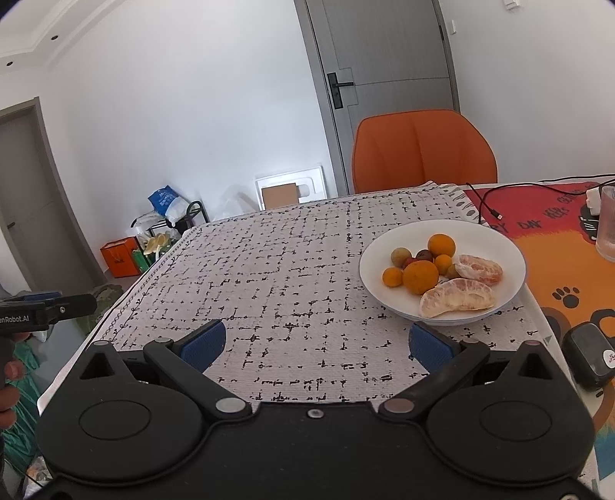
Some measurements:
Between point [298, 354] and point [293, 380], what's the distance (m)?
Answer:
roughly 0.03 m
Please report the distance between the lens and point [108, 197]. Report lengths in m.
Answer:
Depth: 2.06 m.
Determine whether point [313, 19] is positioned farther from the camera than point [178, 314].
Answer:
yes
Between point [401, 58] and point [293, 380], which is further from where the shot was taken?
Answer:
Point [401, 58] is further.
Tell me how far into the scene point [373, 378] sits, measured from the camera. Report lengths in m.
Answer:
0.24 m, roughly.
